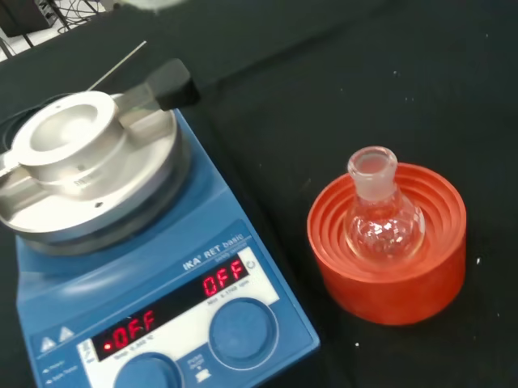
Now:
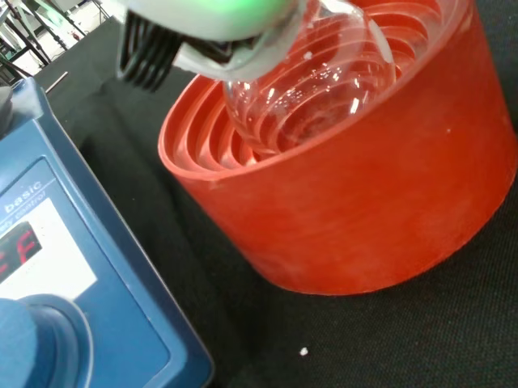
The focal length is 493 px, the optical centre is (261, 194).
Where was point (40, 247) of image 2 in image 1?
[248, 274]
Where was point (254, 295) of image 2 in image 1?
[331, 309]
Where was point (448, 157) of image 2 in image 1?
[436, 288]
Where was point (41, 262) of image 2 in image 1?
[250, 282]
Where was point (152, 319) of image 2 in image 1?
[305, 323]
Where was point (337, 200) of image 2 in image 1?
[390, 297]
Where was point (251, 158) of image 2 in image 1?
[345, 248]
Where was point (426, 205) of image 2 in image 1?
[422, 303]
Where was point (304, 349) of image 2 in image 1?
[357, 343]
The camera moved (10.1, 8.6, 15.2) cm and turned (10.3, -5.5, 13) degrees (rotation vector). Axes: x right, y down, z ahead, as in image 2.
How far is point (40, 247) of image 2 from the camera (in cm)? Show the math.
In image 1: (248, 274)
Lens distortion: small
Corrected for the turn = (248, 274) rotated by (-10.3, 5.5, -13) degrees = (325, 364)
Parallax in x = 325 - 40 = 285 px
Pixels from centre = 325 - 261 = 64 px
Depth = (focal length * move right - pixels from centre * move ahead) / parallax = (493 * 10.1 - 64 * 15.2) / 285 = (4979.3 - 972.8) / 285 = 4006.5 / 285 = 14.1 cm
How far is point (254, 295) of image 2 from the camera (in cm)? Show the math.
In image 1: (331, 309)
Lens distortion: small
Corrected for the turn = (331, 309) rotated by (-10.3, 5.5, -13) degrees = (422, 384)
Parallax in x = 422 - 254 = 168 px
Pixels from centre = 422 - 261 = 161 px
Depth = (focal length * move right - pixels from centre * move ahead) / parallax = (493 * 10.1 - 161 * 15.2) / 168 = (4979.3 - 2447.2) / 168 = 2532.1 / 168 = 15.1 cm
